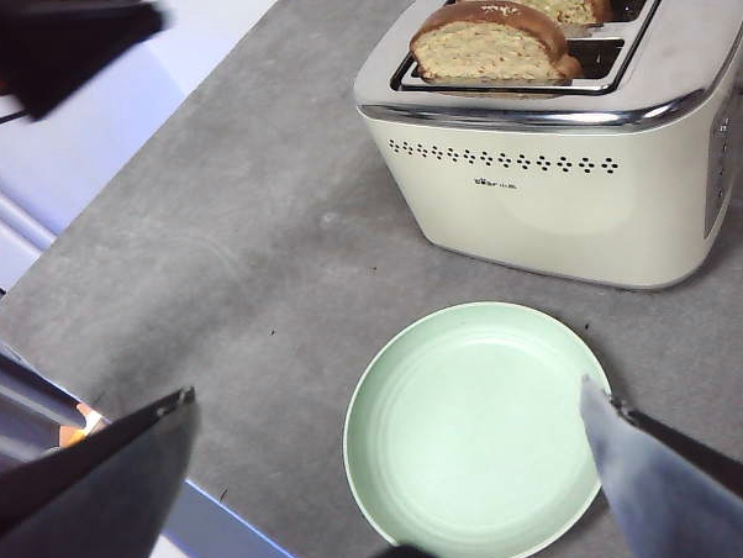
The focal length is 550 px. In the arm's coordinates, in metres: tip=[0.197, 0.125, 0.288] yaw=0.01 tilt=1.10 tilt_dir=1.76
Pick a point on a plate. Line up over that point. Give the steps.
Plate: pixel (473, 433)
Where the gripper would land: below the image
Offset right in the image: about -0.031 m
Offset up in the image: about 0.124 m
Image right, in the arm's axes = (cos(yaw), sin(yaw)) = (cos(0.01), sin(0.01)) = (1.000, 0.010)
Image up, in the arm's axes = (-sin(yaw), cos(yaw)) = (-0.010, 1.000)
Move = offset right * image right + offset up * image up = -0.031 * (1.000, 0.010) + 0.124 * (-0.010, 1.000) = (-0.032, 0.124) m
New position = tip + move = (0.197, 0.125) + (-0.032, 0.124) = (0.165, 0.249) m
Length of the move = sqrt((-0.032)^2 + 0.124^2) = 0.128 m
Lined up to begin with (within 0.02 m)? 0.128 >= 0.02, so no
